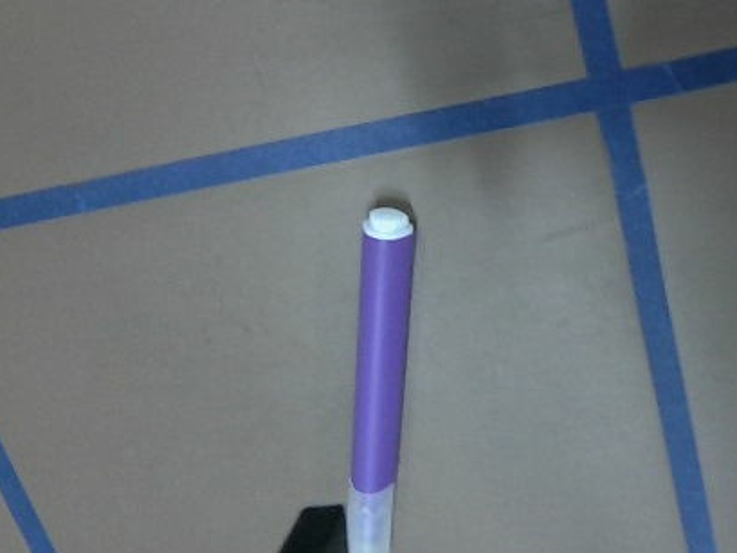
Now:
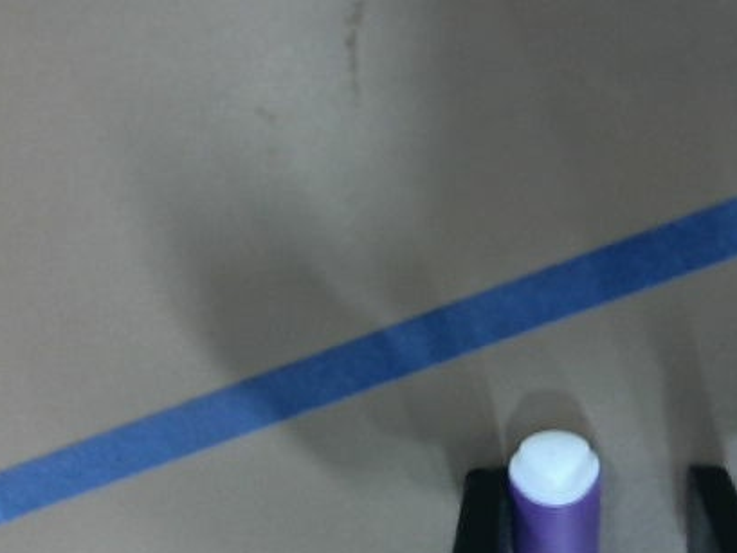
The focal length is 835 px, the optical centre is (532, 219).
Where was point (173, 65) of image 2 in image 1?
out of view
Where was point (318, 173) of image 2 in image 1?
[298, 38]
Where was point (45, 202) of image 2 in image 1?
[154, 27]
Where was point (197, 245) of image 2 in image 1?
[228, 66]
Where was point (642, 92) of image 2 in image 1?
[472, 25]
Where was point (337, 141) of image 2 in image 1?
[312, 22]
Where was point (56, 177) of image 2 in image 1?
[163, 14]
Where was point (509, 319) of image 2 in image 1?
[387, 140]
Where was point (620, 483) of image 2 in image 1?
[437, 255]
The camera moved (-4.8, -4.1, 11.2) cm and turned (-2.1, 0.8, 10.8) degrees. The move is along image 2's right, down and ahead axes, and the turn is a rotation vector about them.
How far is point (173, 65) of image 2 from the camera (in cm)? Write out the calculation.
Match in image 1: out of view, so can't triangulate
Depth by eye ≈ 12.4 cm
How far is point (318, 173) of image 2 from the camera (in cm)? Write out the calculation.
Match in image 1: (298, 38)
Lens distortion: small
With the camera's turn undone = (298, 38) rotated by (2.1, -0.8, -10.8) degrees = (251, 54)
Shift in y = 54 − 173 = -119 px
Pixels from centre = 54 − 219 = -165 px
Depth = (focal length × move down − pixels from centre × move ahead) ÷ shift = (835 × (-4.1) − (-165) × 11.2) ÷ (-119) = (-3423.5 − (-1848)) ÷ (-119) = -1575.5 ÷ (-119) = 13.2 cm
